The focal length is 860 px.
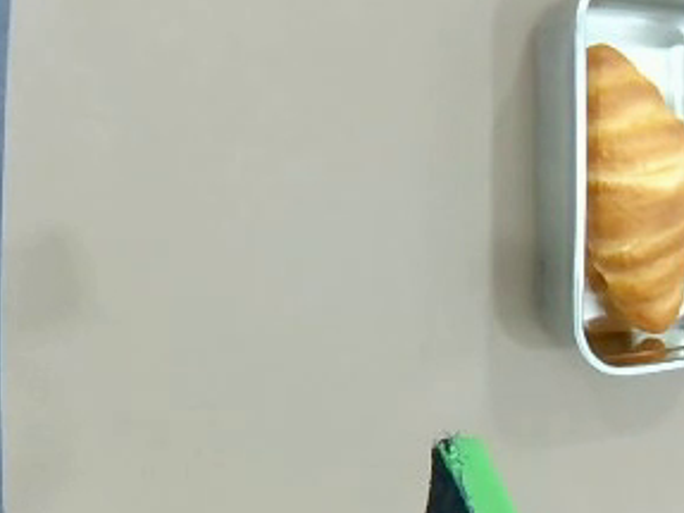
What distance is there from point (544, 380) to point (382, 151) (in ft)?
0.493

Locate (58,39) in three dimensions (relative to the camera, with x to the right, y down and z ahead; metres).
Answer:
(-0.121, -0.094, 0.352)

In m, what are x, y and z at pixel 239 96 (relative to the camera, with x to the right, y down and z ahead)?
(-0.045, -0.071, 0.379)

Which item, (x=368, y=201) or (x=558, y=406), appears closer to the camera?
(x=368, y=201)

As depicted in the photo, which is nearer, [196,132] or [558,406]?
[196,132]

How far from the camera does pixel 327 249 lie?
15.81 inches

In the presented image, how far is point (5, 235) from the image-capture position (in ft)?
1.180

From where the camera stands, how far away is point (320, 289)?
0.403 m

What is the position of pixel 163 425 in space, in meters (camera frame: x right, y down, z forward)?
(-0.082, 0.079, 0.391)

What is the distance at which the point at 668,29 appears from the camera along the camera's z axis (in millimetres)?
437

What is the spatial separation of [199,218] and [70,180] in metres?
0.060

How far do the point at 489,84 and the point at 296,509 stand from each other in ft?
0.748

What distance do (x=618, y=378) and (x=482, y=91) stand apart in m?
0.175

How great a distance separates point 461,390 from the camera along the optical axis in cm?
43.3

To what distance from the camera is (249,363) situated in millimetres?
398

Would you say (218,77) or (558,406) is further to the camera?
(558,406)

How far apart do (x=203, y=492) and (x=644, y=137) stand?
26.9cm

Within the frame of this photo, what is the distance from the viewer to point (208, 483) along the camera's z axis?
1.317 ft

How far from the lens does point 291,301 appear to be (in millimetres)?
400

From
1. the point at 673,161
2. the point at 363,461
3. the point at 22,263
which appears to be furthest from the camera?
the point at 363,461

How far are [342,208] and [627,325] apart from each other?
0.565 ft

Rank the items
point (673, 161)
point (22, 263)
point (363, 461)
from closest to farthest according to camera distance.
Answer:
1. point (22, 263)
2. point (673, 161)
3. point (363, 461)

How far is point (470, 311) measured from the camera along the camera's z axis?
1.402ft
